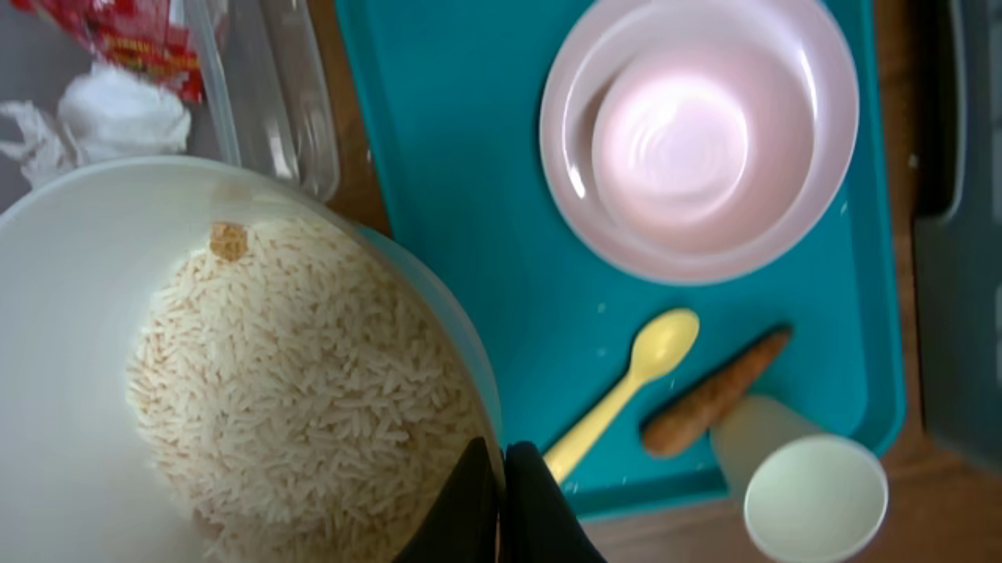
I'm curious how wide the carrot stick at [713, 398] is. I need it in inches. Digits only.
1.0

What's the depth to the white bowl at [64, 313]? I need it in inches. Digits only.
4.2

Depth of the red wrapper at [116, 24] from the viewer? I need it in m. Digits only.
0.305

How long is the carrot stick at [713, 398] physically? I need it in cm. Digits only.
11.7

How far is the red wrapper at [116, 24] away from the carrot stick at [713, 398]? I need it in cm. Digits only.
43.9

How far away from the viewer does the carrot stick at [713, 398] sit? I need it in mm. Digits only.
332

